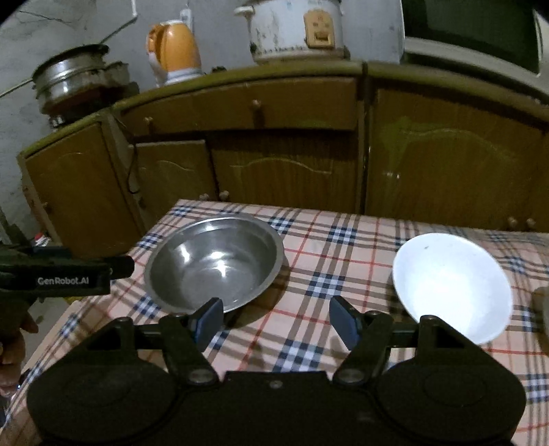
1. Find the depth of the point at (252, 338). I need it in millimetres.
256 millimetres
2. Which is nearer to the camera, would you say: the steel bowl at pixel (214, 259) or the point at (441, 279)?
The point at (441, 279)
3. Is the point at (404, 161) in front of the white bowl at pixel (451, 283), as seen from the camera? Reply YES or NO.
NO
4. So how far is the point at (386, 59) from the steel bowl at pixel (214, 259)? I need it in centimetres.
86.5 centimetres
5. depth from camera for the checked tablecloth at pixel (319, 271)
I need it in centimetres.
32.0 centimetres
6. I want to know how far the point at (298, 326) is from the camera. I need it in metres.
0.262 metres
